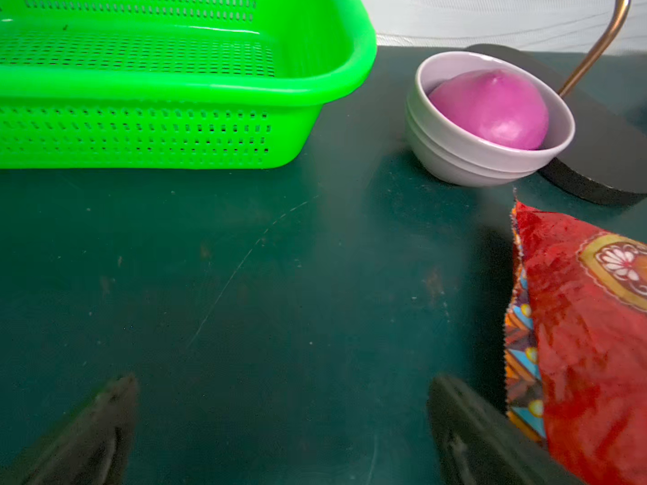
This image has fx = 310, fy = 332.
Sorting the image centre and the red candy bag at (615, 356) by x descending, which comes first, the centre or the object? the object
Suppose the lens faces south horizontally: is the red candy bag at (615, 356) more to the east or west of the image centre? west
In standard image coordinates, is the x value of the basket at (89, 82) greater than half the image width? no
